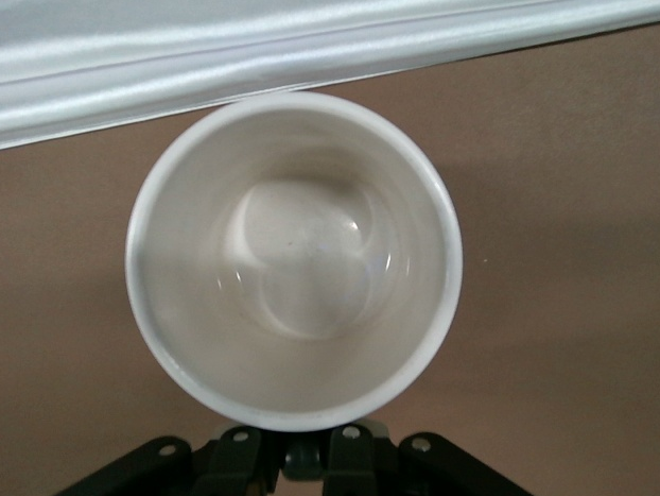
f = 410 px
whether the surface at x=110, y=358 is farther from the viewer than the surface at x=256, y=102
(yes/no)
Yes
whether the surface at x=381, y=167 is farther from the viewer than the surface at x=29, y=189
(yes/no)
No
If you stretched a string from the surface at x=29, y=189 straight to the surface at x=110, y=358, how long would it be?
Roughly 11.2 cm
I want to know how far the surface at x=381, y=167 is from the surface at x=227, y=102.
Roughly 12.8 cm
